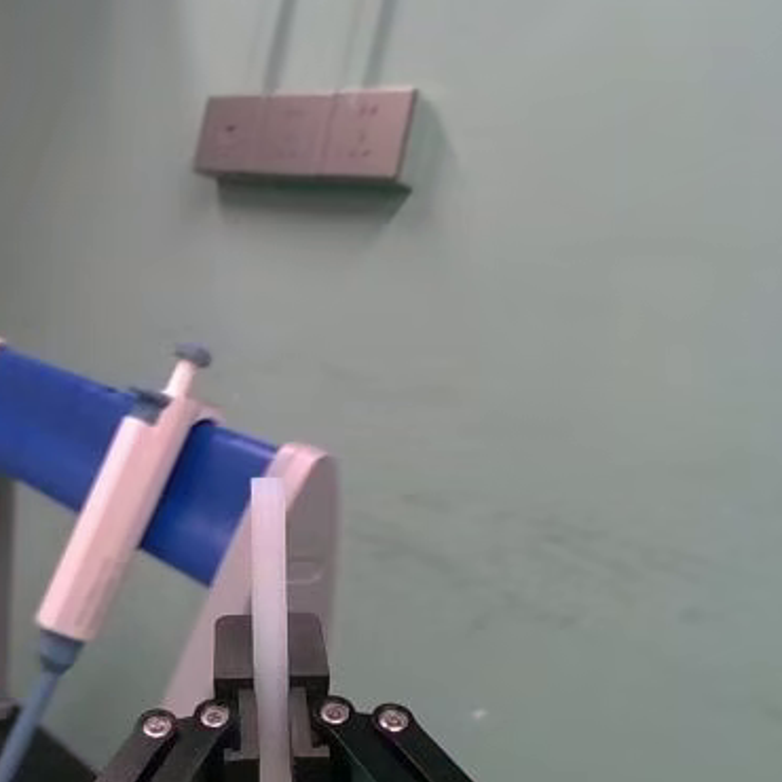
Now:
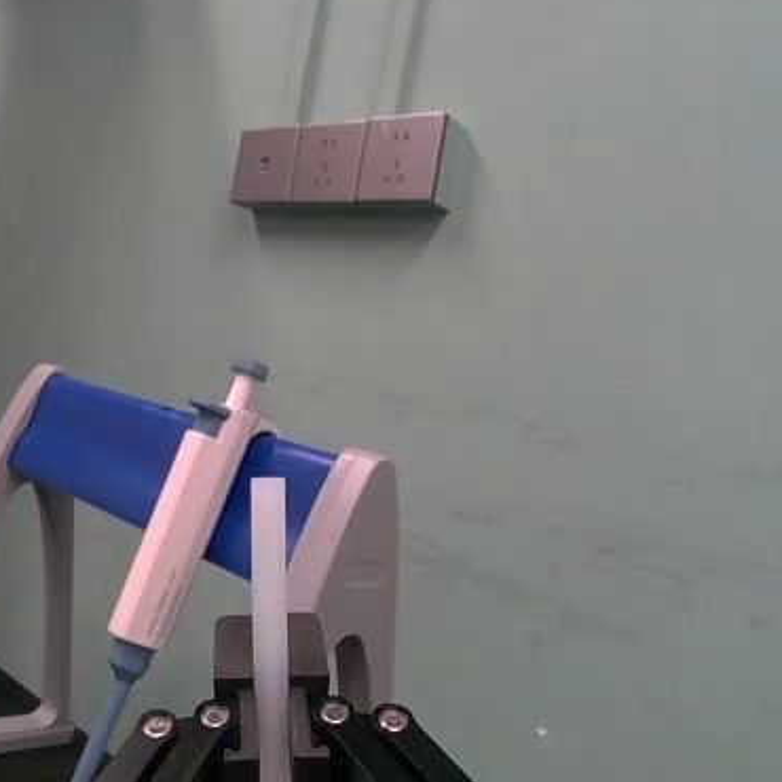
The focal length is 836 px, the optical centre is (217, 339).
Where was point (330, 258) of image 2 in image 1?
[292, 232]
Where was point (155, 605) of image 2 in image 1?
[85, 595]
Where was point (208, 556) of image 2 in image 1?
[143, 547]
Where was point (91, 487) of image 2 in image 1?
[30, 466]
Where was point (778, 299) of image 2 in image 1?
[734, 294]
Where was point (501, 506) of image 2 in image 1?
[451, 490]
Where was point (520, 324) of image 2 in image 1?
[479, 308]
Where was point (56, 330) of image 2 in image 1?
[12, 293]
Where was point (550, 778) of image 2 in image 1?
[485, 759]
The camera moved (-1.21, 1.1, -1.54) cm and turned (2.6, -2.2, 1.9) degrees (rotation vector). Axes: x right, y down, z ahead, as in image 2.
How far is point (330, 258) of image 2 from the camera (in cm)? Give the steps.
Match in image 1: (292, 232)
Lens distortion: small
Without the rotation = (292, 232) rotated by (-2.6, 2.2, -1.9) degrees = (321, 267)
Shift in x = 321 - 330 = -9 px, too small to triangulate
Depth ≈ 90.2 cm
